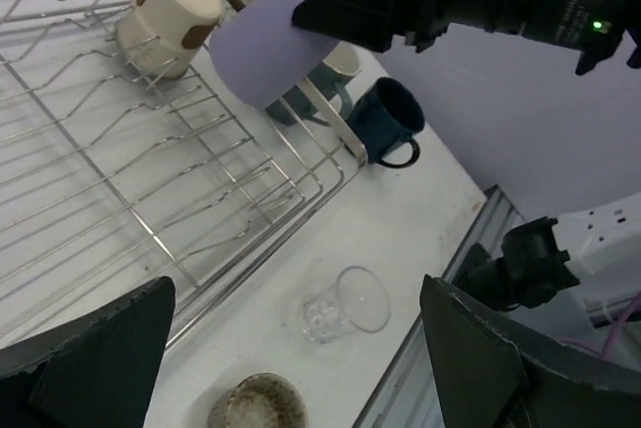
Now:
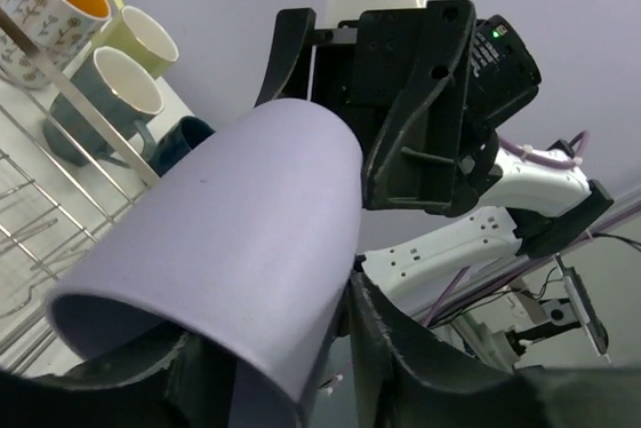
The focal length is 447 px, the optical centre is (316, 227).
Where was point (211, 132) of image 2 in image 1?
[407, 93]
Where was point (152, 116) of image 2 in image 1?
[350, 77]
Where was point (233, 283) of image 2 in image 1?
moved
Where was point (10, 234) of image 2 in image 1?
[235, 180]
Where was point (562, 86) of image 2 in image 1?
out of view
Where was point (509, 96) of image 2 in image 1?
moved
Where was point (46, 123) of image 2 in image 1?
[263, 88]
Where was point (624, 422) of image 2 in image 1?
on the gripper
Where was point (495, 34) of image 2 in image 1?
out of view
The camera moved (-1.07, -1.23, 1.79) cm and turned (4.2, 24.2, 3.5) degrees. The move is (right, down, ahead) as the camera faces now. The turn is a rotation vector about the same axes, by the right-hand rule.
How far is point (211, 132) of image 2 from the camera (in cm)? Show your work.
In image 1: (407, 93)
Lens distortion: small
Corrected for the turn = (407, 93) rotated by (-4.2, -24.2, -3.5) degrees = (208, 128)
Disparity in y = 128 − 132 = -4 px, too small to triangulate
Depth by eye ≈ 61.3 cm
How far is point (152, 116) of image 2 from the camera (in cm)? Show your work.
In image 1: (350, 77)
Lens distortion: small
Corrected for the turn = (350, 77) rotated by (-4.2, -24.2, -3.5) degrees = (147, 109)
Disparity in y = 109 − 116 = -7 px, too small to triangulate
Depth by eye ≈ 46.2 cm
